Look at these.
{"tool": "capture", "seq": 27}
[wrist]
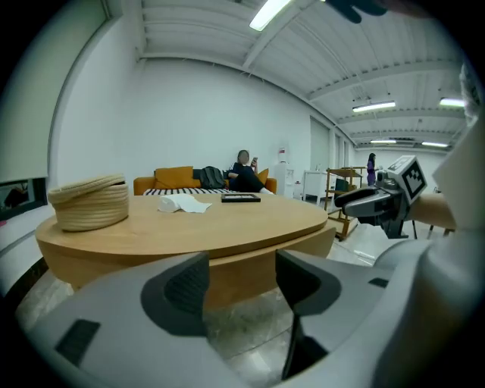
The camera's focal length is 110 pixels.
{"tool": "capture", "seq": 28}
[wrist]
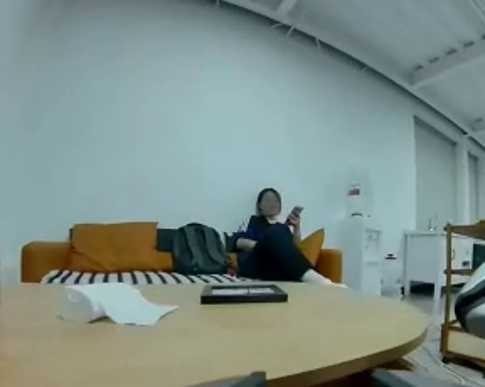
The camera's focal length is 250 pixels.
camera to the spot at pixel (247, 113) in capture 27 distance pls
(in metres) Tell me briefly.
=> Roughly 1.82 meters from the viewpoint.
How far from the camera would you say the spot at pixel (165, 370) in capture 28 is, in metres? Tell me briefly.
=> That's 0.17 meters.
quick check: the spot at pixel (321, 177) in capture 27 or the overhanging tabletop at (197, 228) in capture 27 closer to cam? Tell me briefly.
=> The overhanging tabletop at (197, 228) in capture 27 is nearer the lens.
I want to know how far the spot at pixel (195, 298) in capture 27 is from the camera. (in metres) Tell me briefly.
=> Approximately 0.06 meters.
